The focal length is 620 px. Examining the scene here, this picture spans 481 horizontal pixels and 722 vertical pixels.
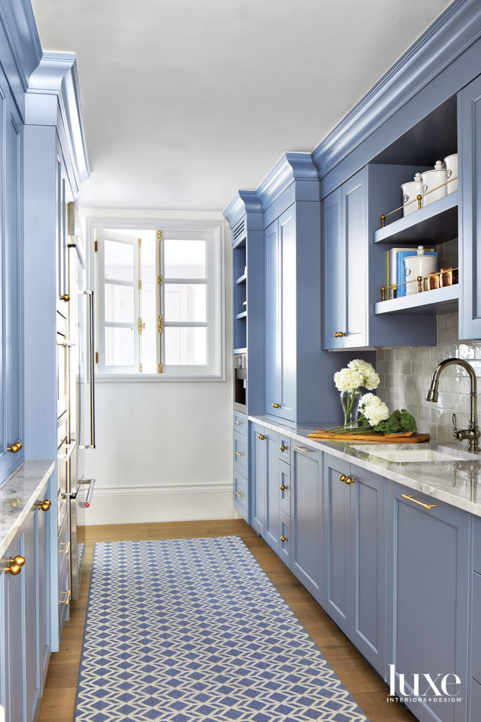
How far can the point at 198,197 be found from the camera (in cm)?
480

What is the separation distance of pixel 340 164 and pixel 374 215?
0.53 metres

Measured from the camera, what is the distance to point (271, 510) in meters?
4.02

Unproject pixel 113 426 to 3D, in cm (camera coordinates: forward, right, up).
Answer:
(510, -104, -54)

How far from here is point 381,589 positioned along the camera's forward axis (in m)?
2.27

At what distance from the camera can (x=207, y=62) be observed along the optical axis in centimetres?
258

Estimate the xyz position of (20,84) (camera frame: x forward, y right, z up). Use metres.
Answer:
(2.35, -0.83, 1.04)

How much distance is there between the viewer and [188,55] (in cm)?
252

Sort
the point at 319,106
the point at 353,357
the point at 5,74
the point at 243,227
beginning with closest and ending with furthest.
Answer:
1. the point at 5,74
2. the point at 319,106
3. the point at 353,357
4. the point at 243,227

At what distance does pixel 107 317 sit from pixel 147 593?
2366 millimetres

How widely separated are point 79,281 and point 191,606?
1951 mm

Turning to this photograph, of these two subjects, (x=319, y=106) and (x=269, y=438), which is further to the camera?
(x=269, y=438)

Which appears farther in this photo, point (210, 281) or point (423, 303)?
point (210, 281)

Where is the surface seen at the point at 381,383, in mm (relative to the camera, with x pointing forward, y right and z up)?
(3734, 846, -135)

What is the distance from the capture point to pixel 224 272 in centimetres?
528

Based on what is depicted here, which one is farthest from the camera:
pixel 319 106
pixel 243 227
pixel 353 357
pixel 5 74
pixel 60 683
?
pixel 243 227

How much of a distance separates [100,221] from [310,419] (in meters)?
2.55

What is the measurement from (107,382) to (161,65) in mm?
2940

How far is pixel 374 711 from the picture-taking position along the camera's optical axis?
224 cm

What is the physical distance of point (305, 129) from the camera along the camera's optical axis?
11.0 ft

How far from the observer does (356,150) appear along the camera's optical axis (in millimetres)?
3150

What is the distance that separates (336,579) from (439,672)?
3.16 ft

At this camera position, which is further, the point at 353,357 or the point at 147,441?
the point at 147,441
